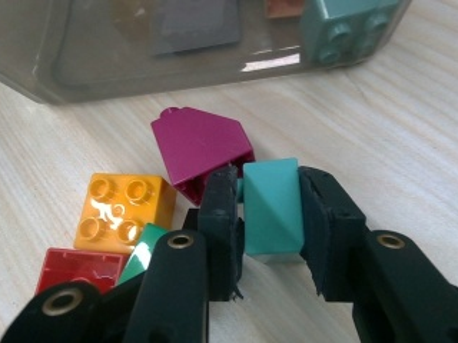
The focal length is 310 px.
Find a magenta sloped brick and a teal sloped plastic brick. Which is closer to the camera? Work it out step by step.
Magenta sloped brick: at (201, 146), depth ≈ 11.4 cm
Teal sloped plastic brick: at (272, 207), depth ≈ 9.3 cm
Comparison: 9.3 < 11.4
Closer: teal sloped plastic brick
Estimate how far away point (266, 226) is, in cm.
9.1
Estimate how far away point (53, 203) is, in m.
0.150
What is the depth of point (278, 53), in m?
0.160
